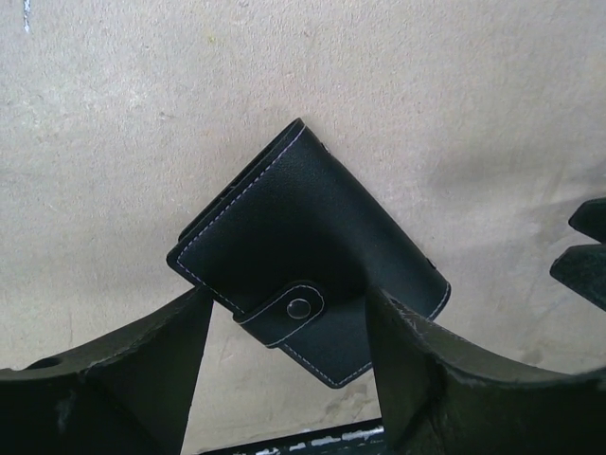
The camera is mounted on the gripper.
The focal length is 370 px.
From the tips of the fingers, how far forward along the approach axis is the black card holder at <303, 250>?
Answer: 1.2cm
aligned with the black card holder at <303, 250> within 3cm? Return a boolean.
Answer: true
